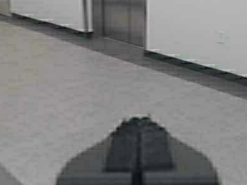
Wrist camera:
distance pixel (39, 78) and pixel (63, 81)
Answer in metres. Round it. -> 0.25m
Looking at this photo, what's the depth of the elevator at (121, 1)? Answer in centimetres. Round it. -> 490cm
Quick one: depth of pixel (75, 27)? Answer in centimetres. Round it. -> 542cm
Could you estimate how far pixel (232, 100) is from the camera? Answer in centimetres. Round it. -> 312cm
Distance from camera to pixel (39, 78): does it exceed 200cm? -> Yes
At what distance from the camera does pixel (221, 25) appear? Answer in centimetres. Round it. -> 352cm
